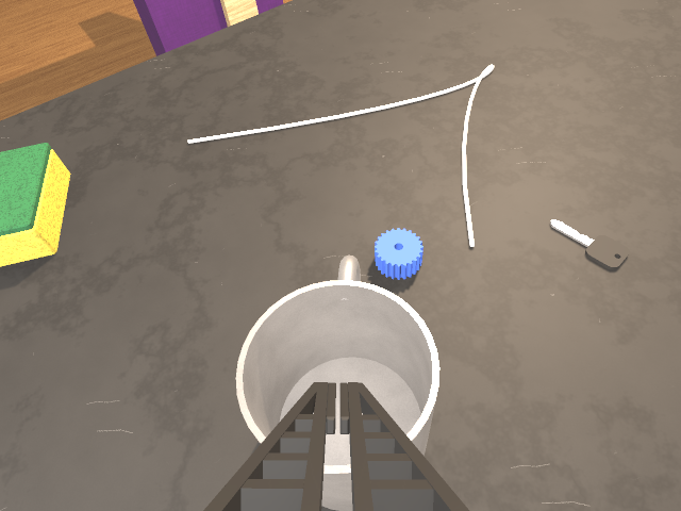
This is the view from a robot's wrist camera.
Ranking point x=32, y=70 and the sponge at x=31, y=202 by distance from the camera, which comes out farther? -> point x=32, y=70
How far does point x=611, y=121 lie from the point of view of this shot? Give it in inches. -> 16.5 in
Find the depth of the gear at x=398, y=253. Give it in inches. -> 13.1 in
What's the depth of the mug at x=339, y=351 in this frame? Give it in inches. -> 11.6 in
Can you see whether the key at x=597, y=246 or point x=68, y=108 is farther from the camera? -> point x=68, y=108
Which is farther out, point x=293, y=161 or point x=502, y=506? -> point x=293, y=161
